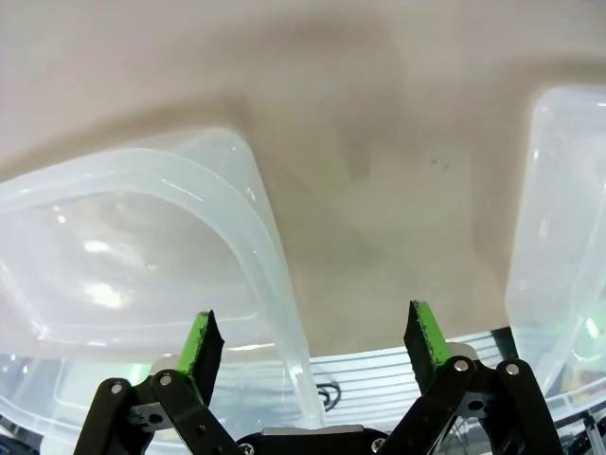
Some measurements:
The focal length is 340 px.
From the lens, pixel 484,407 is about 94 millimeters away.
Pixel 156,279 sits 223 millimeters from the camera.
Measured point to point, pixel 156,279 and pixel 339,430 are 181 millimeters apart.
The nearer to the camera, of pixel 460,140 and pixel 187,385, is pixel 187,385.
